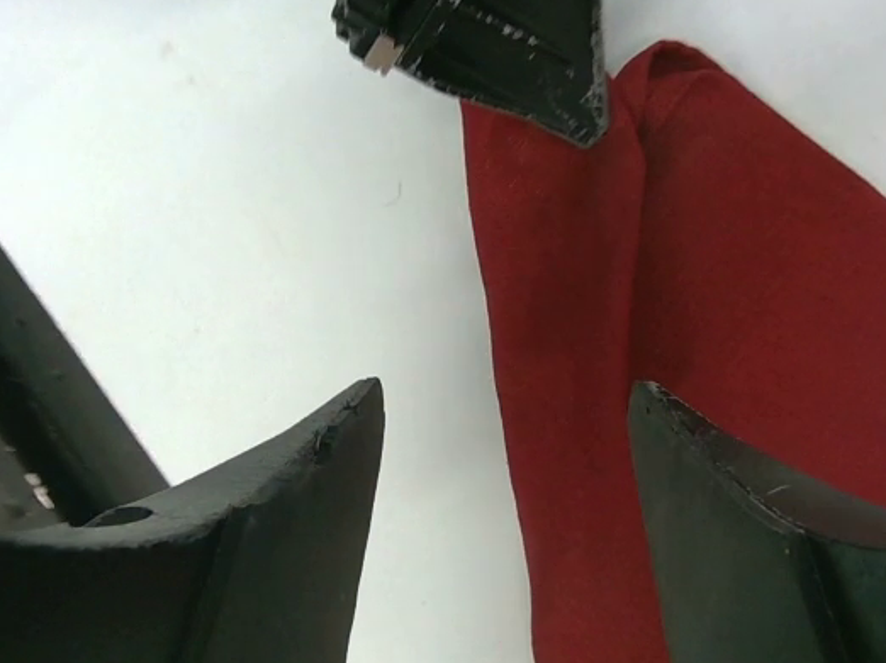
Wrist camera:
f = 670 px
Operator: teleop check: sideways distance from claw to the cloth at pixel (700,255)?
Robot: Should be 8.0 cm to the right.
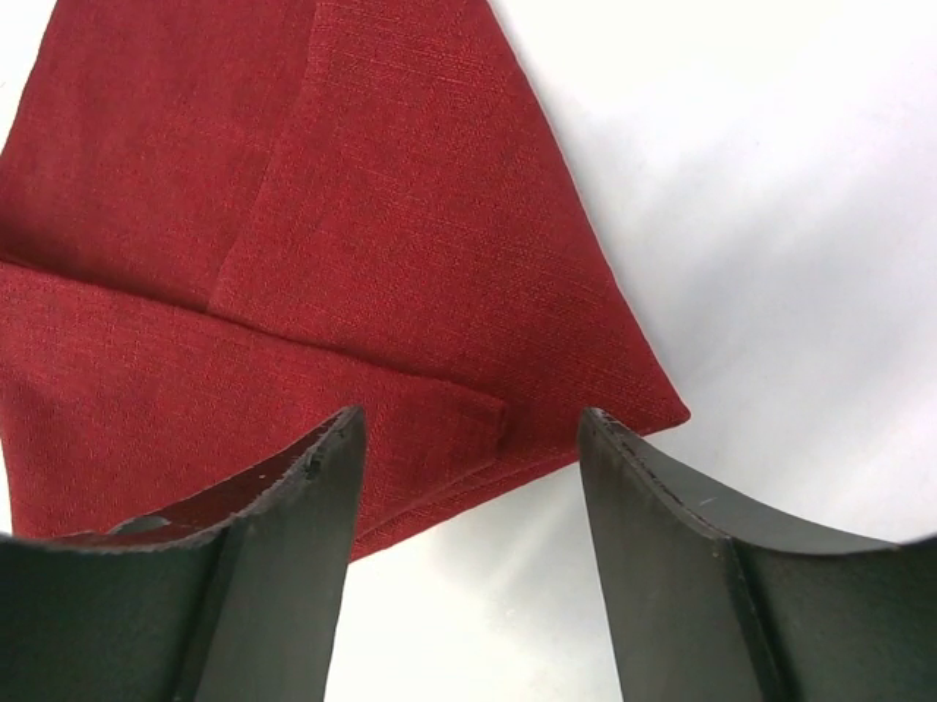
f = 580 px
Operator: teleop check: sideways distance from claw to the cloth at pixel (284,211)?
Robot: Should be 7.1 cm to the left.
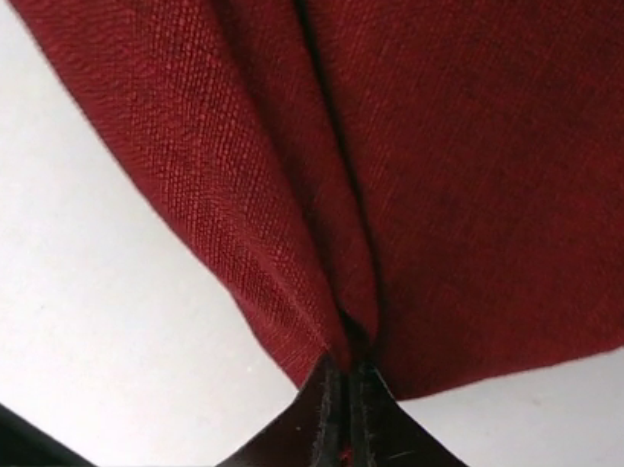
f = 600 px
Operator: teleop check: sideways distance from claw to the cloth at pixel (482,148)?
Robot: Should be 3.3 cm to the right.
